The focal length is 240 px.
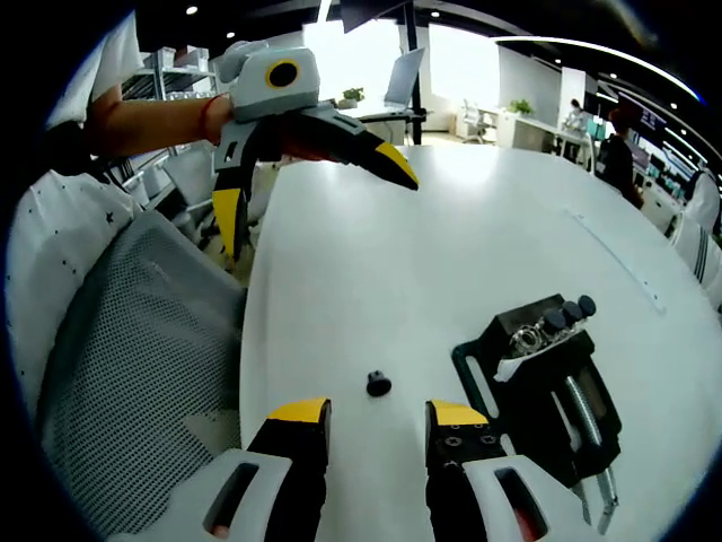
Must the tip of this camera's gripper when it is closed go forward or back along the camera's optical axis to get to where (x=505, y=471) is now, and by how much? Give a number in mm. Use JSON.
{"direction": "back", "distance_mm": 78}

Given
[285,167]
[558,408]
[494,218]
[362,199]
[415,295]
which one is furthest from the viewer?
[285,167]

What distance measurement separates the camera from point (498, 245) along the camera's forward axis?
284 mm

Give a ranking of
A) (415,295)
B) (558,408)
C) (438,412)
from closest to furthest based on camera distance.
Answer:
1. (438,412)
2. (558,408)
3. (415,295)

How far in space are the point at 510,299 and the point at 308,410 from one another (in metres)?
0.219

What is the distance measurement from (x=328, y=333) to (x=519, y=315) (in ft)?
0.531

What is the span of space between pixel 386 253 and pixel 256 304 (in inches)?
6.32

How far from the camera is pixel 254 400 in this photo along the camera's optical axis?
16.9cm

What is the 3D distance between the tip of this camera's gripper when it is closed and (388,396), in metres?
0.049

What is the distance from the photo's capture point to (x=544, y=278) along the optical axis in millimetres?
239

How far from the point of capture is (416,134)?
30.41 inches

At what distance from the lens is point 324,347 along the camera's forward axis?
0.665 ft

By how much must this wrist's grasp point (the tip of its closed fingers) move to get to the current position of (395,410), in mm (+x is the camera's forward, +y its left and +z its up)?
(36, -13, -27)

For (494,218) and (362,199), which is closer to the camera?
(494,218)

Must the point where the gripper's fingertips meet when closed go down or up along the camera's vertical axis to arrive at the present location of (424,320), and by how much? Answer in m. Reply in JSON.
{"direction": "up", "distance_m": 0.034}

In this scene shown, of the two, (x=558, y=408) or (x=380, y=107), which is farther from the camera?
(x=380, y=107)

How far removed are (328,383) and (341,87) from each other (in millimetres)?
4294

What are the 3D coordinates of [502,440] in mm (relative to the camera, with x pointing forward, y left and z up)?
(130, -94, -109)

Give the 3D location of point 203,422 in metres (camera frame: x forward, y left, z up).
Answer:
(0.144, 0.145, -0.114)

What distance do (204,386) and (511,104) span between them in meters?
4.960

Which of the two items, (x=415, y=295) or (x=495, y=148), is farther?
(x=495, y=148)

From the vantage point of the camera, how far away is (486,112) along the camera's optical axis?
3.032 meters

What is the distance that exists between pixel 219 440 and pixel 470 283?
0.290 metres

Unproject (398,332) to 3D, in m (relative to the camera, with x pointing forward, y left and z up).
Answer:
(0.208, -0.023, -0.038)

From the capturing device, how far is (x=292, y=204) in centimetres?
39.8

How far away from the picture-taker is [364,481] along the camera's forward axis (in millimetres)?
126

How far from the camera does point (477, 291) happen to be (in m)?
0.233
